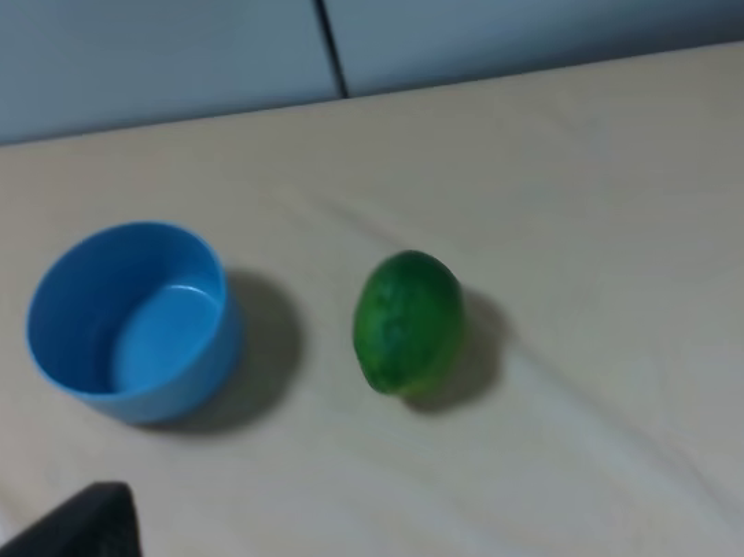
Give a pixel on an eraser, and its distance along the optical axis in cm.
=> This image doesn't seem to have an eraser in it.
Where in the image can you see the green lime?
=> (408,323)
